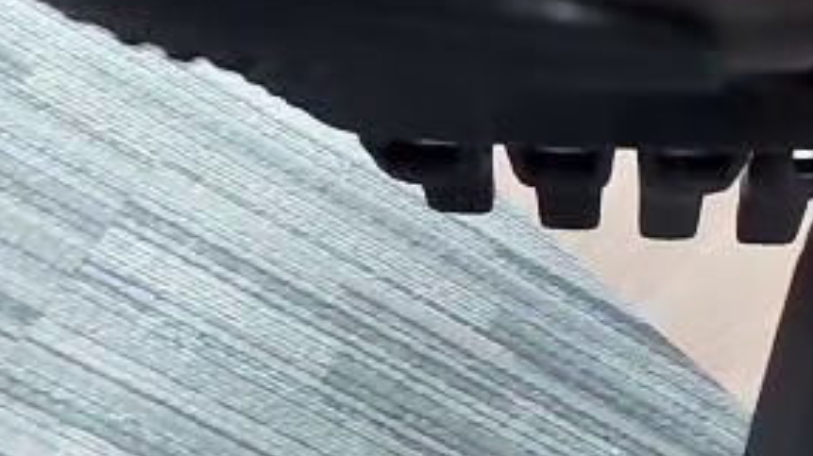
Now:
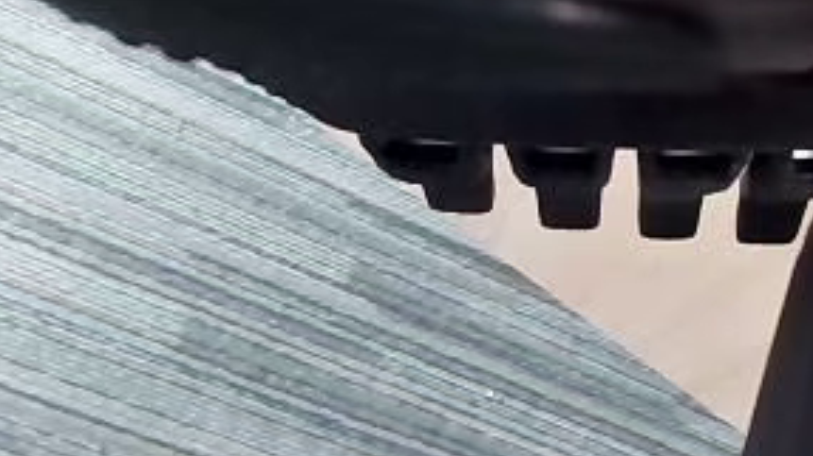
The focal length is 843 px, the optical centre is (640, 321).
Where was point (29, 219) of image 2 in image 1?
[205, 246]
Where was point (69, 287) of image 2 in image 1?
[233, 313]
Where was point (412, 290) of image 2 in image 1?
[548, 341]
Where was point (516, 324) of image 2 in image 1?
[647, 383]
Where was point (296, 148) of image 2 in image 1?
hidden
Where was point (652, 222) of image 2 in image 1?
on the gripper
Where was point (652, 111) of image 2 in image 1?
on the gripper
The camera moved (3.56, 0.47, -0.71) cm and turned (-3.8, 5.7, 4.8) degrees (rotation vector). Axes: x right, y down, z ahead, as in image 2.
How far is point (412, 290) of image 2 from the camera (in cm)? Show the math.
In image 1: (548, 341)
Lens distortion: small
With the camera's turn undone = (548, 341) rotated by (3.8, -5.7, -4.8) degrees = (462, 296)
Parallax in x = 462 - 412 = 50 px
Pixels from centre = 462 - 640 = -178 px
Depth = (focal length · move right - pixels from centre · move ahead) / parallax = (843 · 3.56 - (-178) · (-0.71)) / 50 = (3001.08 - 126.38) / 50 = 2874.7 / 50 = 57.5 cm
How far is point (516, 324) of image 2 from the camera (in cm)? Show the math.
In image 1: (647, 383)
Lens distortion: small
With the camera's turn undone = (647, 383) rotated by (3.8, -5.7, -4.8) degrees = (566, 330)
Parallax in x = 566 - 516 = 50 px
Pixels from centre = 566 - 640 = -74 px
Depth = (focal length · move right - pixels from centre · move ahead) / parallax = (843 · 3.56 - (-74) · (-0.71)) / 50 = (3001.08 - 52.54) / 50 = 2948.54 / 50 = 59.0 cm
